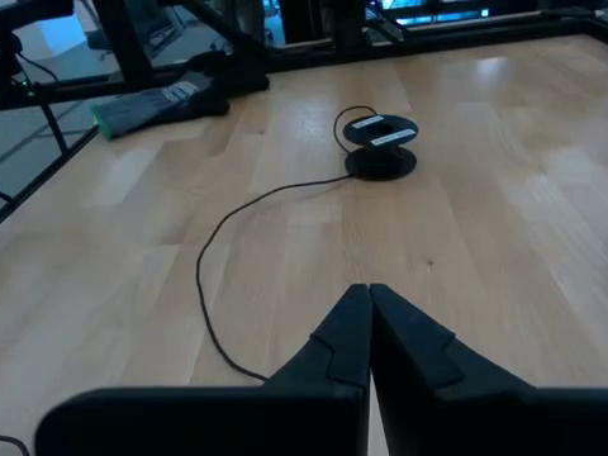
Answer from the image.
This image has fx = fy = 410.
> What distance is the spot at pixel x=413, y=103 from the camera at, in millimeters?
Approximately 489 mm.
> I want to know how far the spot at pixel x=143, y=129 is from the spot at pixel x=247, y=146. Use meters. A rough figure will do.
~0.18 m
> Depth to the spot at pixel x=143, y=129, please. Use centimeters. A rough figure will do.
The depth is 55 cm.
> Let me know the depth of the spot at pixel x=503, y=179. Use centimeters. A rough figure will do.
I'd say 34 cm.
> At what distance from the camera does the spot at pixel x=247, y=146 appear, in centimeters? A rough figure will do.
Its depth is about 46 cm.
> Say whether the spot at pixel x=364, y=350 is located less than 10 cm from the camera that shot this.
yes
